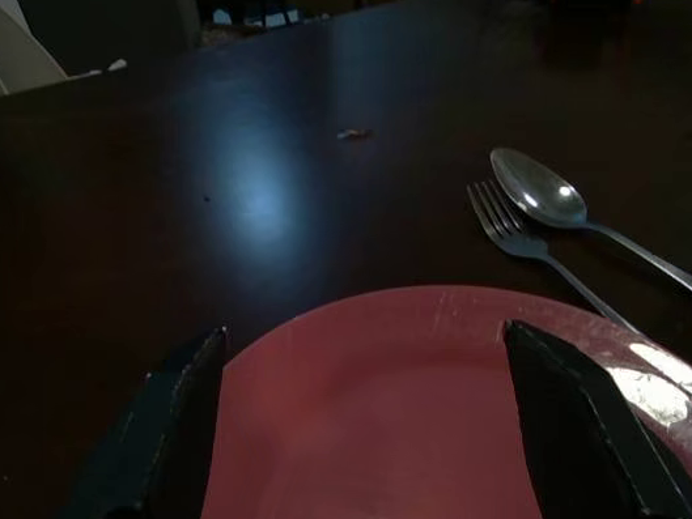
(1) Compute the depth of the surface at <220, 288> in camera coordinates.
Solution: 26.9cm
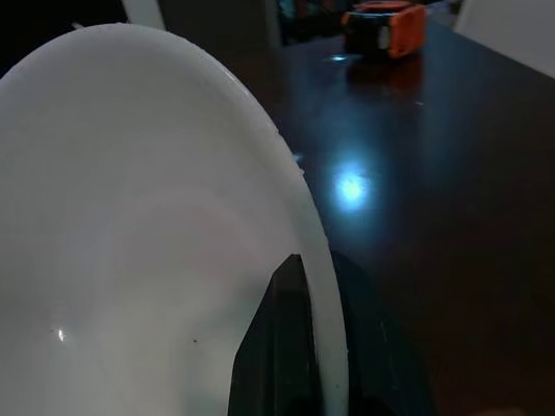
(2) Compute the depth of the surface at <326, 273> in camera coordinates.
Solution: 7.2cm
